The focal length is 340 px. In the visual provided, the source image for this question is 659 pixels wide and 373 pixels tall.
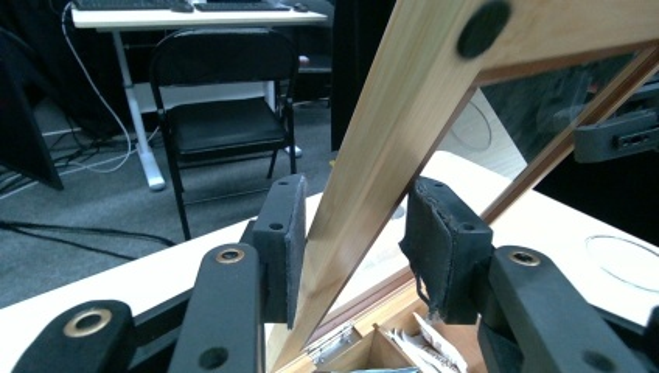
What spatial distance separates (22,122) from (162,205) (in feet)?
1.824

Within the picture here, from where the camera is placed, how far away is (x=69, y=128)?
6.031 feet

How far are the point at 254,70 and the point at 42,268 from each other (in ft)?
3.261

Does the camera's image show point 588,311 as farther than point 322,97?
No

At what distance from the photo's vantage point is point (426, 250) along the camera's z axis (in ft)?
0.288

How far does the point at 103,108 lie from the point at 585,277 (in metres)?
2.147

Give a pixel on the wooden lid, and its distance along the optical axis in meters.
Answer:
[389,146], 0.076 meters

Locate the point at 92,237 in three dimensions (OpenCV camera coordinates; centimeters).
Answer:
(-91.6, 19.6, 129.3)

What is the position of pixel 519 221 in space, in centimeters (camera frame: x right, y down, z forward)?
(27.4, 5.0, 48.3)

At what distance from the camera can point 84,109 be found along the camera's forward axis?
1.775 m

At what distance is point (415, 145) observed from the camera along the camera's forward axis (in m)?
0.079

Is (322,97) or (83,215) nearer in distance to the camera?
(83,215)

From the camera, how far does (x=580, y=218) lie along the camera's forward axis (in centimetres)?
49.9

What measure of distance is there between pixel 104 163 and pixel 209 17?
0.973 meters

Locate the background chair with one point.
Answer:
[221,100]

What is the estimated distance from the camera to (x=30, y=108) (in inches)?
45.36

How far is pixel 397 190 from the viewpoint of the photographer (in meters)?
0.092

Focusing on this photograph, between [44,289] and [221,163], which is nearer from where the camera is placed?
[44,289]

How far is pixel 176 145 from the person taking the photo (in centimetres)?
111.4
